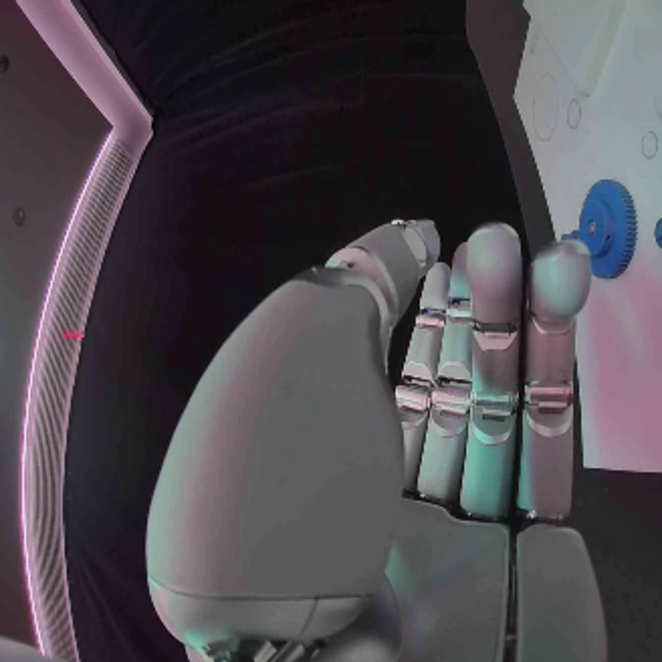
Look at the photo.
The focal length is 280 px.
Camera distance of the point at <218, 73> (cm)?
118.2 cm
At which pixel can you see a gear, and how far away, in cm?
<602, 227>, 12.5 cm
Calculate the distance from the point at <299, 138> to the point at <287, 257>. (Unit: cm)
39.4 cm
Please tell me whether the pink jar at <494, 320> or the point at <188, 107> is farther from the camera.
Not in the image
